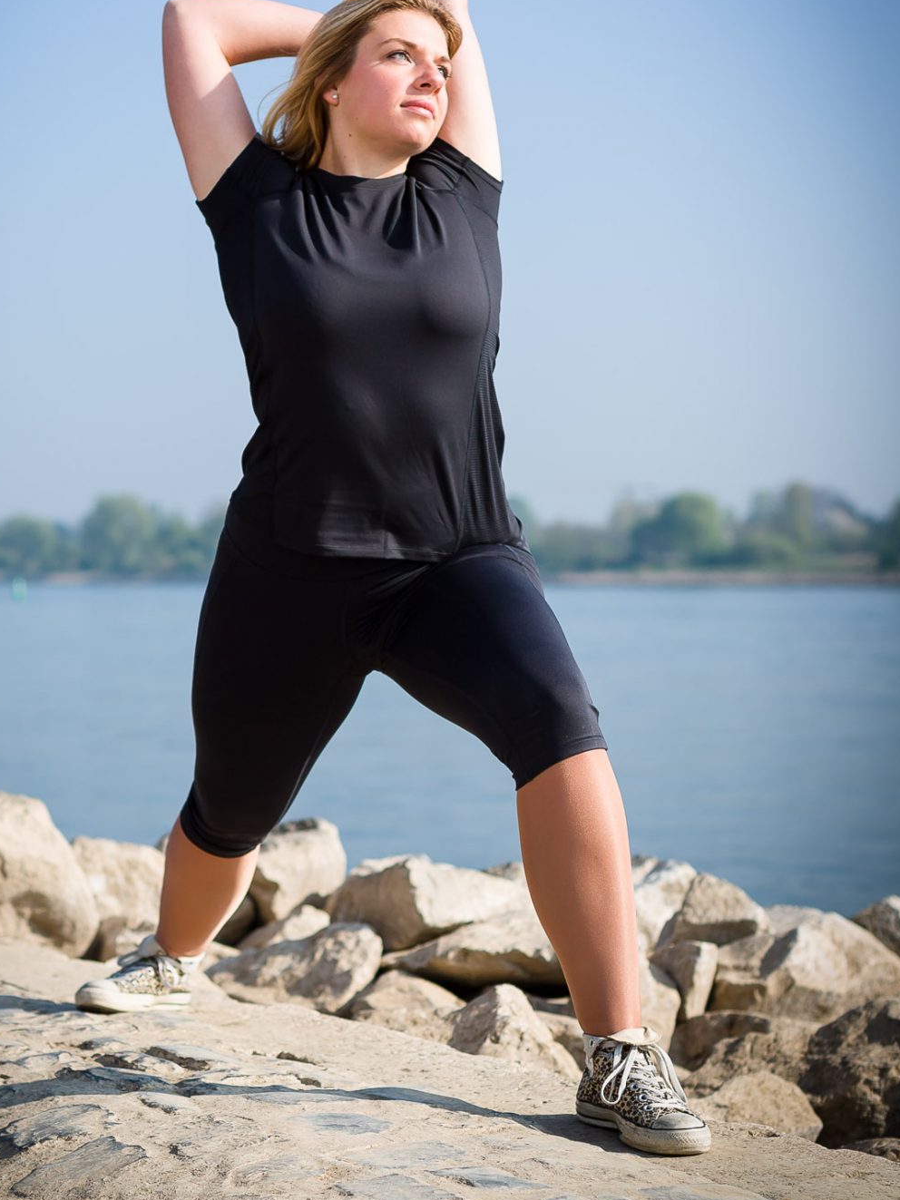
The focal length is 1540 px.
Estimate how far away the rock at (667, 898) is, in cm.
470.3
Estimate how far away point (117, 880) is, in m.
4.94
